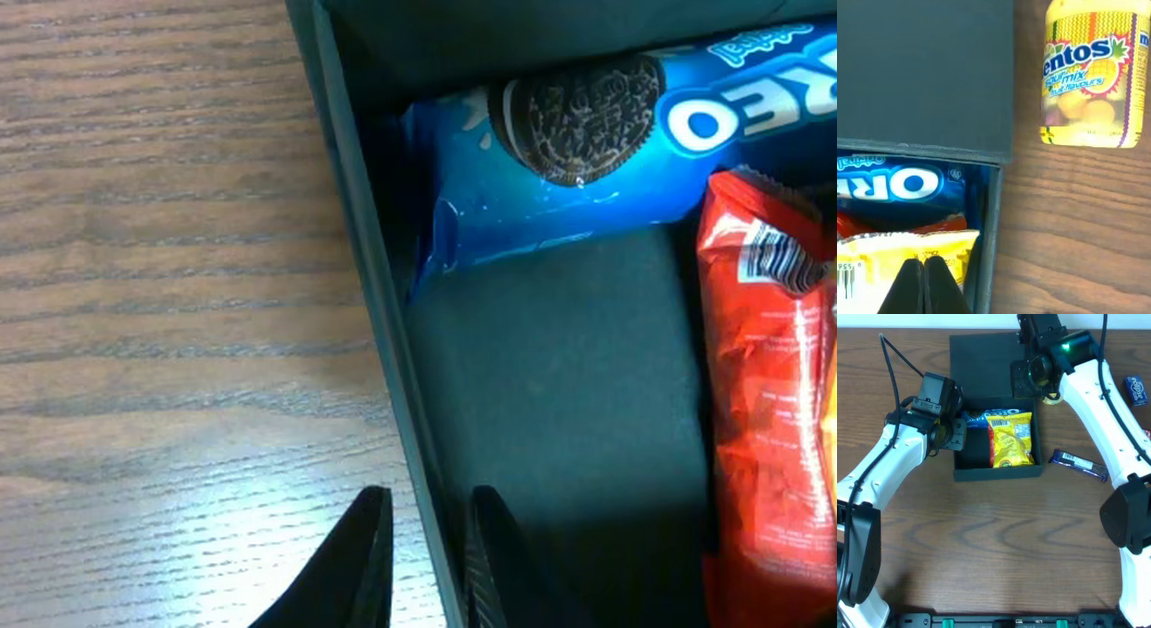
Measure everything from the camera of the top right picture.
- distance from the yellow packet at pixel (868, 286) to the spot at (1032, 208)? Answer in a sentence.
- That's roughly 13.1 cm.
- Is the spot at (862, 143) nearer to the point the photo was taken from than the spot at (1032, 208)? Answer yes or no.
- yes
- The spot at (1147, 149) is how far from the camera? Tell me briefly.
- Roughly 26.9 cm from the viewpoint.
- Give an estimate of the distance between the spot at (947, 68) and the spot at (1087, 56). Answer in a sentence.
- It comes to 7.7 cm.
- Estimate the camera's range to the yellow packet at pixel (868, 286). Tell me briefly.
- 17.2 cm from the camera.
